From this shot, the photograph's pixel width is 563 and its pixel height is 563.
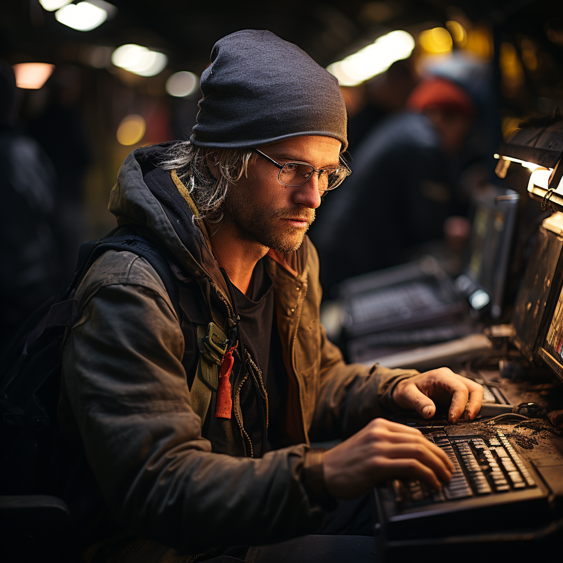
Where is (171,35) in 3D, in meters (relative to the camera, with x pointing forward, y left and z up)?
(9.86, 2.00, 4.47)

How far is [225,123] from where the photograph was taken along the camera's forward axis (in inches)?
58.7

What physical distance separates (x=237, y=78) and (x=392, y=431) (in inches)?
38.3

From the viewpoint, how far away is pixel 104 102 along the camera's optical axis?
34.1 ft

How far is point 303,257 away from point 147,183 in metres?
0.57

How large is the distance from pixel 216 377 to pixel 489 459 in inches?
25.8

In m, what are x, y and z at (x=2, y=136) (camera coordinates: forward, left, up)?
(3.33, 1.71, 0.89)

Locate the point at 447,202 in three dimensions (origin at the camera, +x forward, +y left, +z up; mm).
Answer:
(3727, -1141, 541)

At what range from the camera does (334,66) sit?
27.8 feet

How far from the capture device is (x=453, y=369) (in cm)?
187

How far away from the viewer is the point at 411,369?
1.73 m

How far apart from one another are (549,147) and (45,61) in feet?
19.3

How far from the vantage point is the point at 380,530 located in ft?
3.42

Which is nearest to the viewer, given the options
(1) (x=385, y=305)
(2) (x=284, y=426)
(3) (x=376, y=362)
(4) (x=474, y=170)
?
(2) (x=284, y=426)

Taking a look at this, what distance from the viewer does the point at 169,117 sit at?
1408 centimetres

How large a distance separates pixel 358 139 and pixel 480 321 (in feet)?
10.4

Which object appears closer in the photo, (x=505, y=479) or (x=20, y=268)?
(x=505, y=479)

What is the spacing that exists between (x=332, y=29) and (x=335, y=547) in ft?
26.6

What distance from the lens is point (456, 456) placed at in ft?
3.98

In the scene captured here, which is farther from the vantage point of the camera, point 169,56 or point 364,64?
point 169,56

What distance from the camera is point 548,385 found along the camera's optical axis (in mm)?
1653

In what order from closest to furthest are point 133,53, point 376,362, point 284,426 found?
point 284,426 < point 376,362 < point 133,53

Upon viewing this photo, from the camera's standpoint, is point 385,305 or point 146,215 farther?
point 385,305
